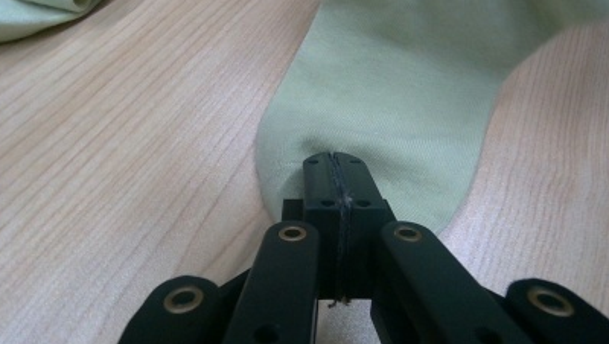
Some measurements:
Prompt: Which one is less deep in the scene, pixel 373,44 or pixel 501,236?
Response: pixel 501,236

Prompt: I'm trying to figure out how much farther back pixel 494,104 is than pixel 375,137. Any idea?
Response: 29 mm

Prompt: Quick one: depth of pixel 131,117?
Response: 124 mm

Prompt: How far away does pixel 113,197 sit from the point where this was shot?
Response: 109 mm

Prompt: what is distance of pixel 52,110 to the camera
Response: 123 mm

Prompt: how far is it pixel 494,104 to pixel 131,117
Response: 147 mm

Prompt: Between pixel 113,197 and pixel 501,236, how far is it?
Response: 132 mm

